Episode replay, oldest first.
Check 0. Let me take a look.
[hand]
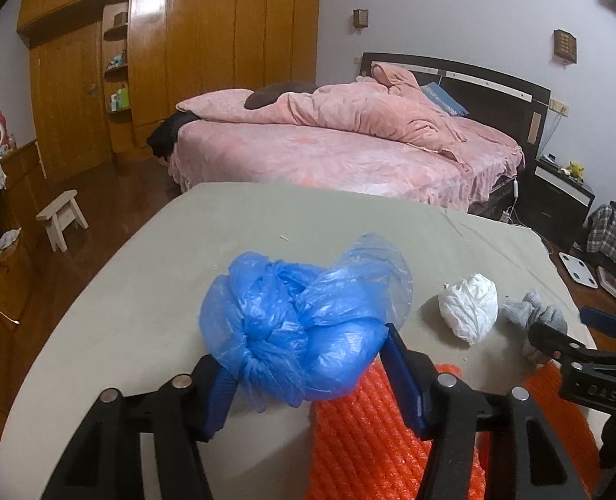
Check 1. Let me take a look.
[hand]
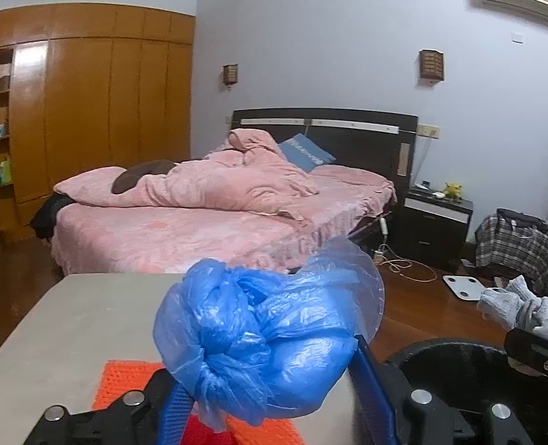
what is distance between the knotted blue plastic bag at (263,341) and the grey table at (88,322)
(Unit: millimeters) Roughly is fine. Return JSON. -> {"answer_mm": 461}
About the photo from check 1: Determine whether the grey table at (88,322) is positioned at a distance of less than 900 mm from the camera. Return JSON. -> {"answer": true}
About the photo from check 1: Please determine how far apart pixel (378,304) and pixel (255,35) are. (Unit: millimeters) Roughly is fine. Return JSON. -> {"answer_mm": 3360}
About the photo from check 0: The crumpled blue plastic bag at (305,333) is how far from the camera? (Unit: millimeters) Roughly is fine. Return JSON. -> {"answer_mm": 94}
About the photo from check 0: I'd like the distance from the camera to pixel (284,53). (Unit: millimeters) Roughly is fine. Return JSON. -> {"answer_mm": 2586}
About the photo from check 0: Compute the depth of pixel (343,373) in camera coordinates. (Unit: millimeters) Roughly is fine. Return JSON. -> {"answer_mm": 87}
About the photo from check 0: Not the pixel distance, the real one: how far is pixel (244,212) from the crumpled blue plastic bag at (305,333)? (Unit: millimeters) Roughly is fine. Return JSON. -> {"answer_mm": 260}
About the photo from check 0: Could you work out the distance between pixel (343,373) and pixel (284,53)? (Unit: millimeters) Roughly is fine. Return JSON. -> {"answer_mm": 3510}
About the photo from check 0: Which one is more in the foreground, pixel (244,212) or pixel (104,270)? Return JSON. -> {"answer": "pixel (104,270)"}
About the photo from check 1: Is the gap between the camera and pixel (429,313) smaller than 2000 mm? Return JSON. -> {"answer": true}
